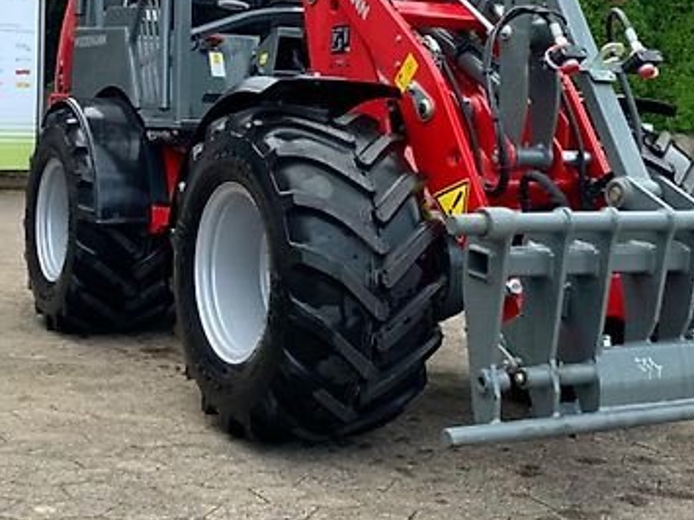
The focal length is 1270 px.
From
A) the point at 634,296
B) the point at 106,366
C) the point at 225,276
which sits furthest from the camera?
the point at 106,366

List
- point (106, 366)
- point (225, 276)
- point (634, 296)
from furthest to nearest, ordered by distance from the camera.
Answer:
point (106, 366)
point (225, 276)
point (634, 296)

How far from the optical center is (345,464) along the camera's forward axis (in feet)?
13.3

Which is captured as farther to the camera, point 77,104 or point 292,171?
point 77,104

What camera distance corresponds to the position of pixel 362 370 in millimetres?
3683

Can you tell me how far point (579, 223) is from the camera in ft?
11.0

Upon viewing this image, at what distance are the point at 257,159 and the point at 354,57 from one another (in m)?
0.66

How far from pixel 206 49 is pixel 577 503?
2.63 metres

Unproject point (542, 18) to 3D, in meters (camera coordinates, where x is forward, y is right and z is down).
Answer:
(3.82, 0.59, -0.73)

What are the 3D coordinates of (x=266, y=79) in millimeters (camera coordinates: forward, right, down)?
(4298, -274, -619)

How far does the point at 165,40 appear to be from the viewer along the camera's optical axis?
5.43 metres

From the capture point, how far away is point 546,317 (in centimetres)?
337

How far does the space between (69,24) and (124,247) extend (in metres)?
1.95

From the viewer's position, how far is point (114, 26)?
6.15 m

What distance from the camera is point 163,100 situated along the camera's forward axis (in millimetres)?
5556

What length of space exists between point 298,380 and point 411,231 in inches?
21.6

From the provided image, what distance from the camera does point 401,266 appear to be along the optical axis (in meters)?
3.68

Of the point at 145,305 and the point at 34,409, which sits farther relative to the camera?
the point at 145,305

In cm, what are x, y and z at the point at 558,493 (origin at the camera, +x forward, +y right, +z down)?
(391, 63, 69)

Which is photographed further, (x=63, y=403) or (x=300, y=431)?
(x=63, y=403)

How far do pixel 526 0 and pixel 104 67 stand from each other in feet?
9.30

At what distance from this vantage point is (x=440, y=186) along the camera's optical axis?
156 inches

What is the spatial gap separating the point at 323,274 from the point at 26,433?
1.29 metres
